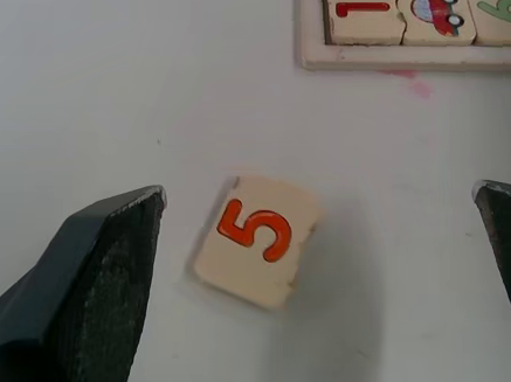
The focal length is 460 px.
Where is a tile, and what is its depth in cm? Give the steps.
Position in the image: (256, 240)
Edge pixels: (233, 295), (283, 181)
Span in the image = sqrt((283 - 233)^2 + (295 - 181)^2) = 124 px
True span: about 3.6 cm
Depth = focal length * true span / span in the image = 460 * 3.6 / 124 = 13.4 cm
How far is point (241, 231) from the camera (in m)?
0.131
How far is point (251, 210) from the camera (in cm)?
13.4
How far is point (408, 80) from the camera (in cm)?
16.6
